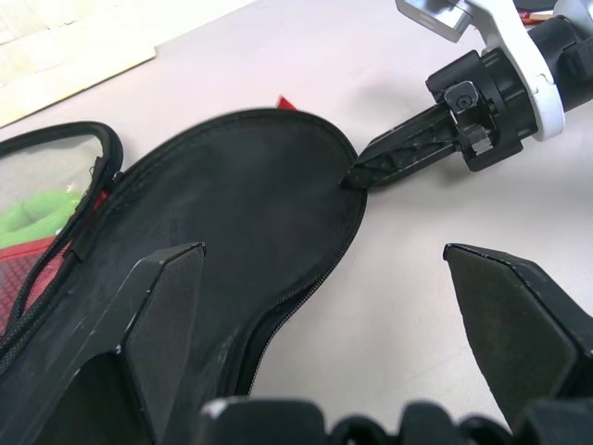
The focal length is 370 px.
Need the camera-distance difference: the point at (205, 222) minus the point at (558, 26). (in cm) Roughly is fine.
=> ~7 centimetres
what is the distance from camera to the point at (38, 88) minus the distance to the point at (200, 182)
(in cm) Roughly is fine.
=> ~11 centimetres
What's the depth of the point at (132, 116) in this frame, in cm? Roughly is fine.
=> ~36 centimetres
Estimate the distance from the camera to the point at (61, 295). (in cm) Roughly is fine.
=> ~22 centimetres
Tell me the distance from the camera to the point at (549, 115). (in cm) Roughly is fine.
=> ~18 centimetres
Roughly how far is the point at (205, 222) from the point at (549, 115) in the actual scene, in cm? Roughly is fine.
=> ~21 centimetres
